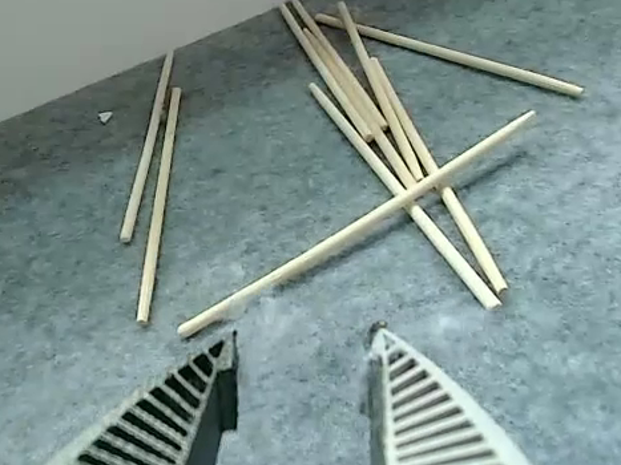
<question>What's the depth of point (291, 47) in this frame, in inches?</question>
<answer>17.6</answer>
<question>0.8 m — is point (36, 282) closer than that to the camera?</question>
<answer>yes</answer>
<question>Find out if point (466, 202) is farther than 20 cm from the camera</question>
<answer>yes</answer>
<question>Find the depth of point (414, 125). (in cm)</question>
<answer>35.0</answer>
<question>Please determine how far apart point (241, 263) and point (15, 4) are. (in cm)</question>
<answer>26.8</answer>
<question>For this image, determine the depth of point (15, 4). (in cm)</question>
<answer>41.1</answer>
